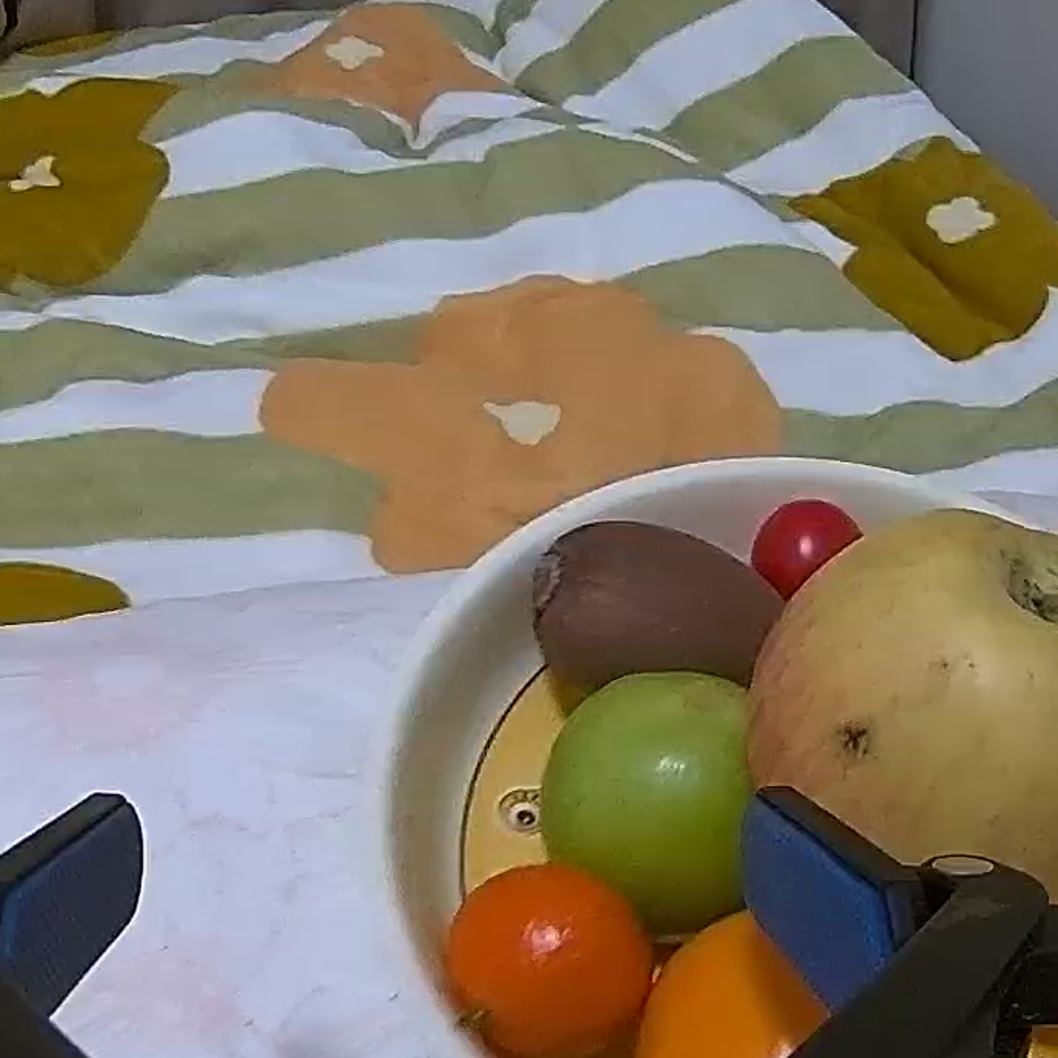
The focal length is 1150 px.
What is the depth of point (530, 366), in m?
0.66
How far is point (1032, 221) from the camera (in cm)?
71.5
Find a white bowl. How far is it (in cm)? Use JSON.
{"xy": [472, 659], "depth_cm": 26.2}
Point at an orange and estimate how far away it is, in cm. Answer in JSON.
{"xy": [548, 957], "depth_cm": 18.9}
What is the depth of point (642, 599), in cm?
24.7
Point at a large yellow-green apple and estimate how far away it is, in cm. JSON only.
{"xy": [958, 687], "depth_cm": 15.6}
